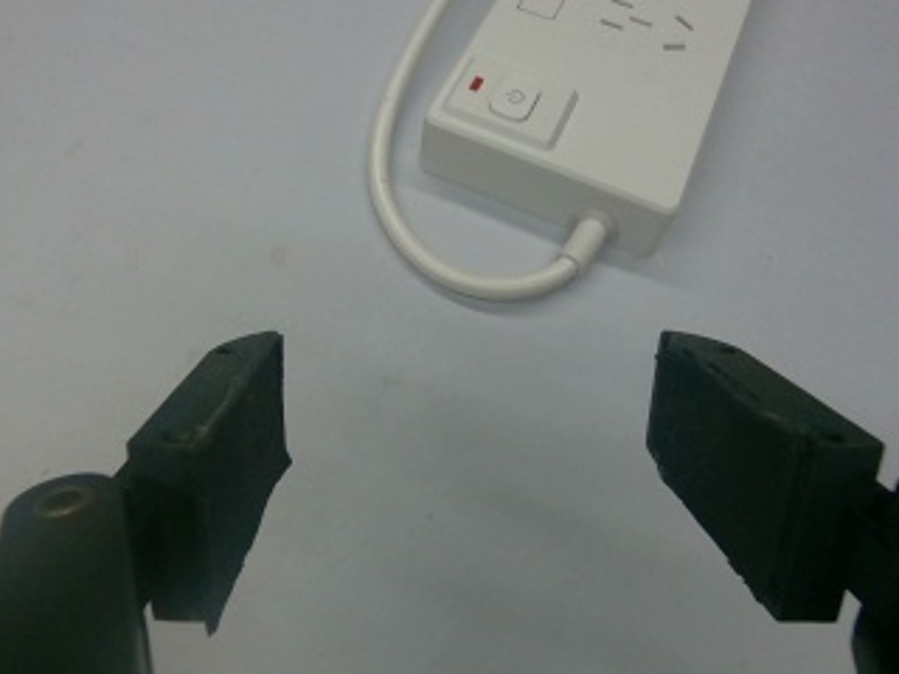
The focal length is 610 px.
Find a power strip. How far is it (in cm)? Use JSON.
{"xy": [568, 119], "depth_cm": 19.7}
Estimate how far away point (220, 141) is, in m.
0.22
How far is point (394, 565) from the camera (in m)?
0.16
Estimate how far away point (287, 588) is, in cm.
15.8
